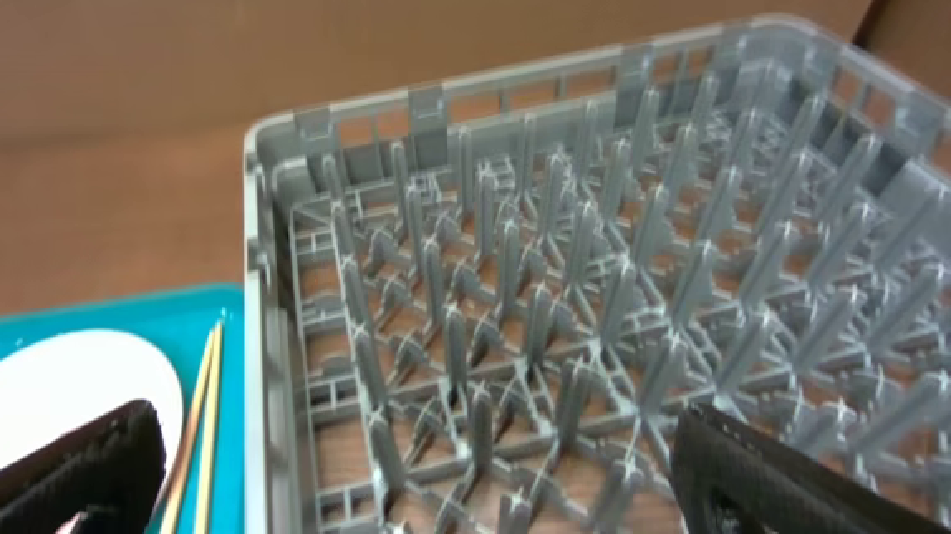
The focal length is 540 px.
Relative to the gripper, how far over to the left or right is the grey dish rack @ (517, 199)? Answer: right by 85 millimetres
How much farther forward along the gripper's pointing direction is the grey dish rack @ (517, 199) than the fingertips? Answer: 364 millimetres
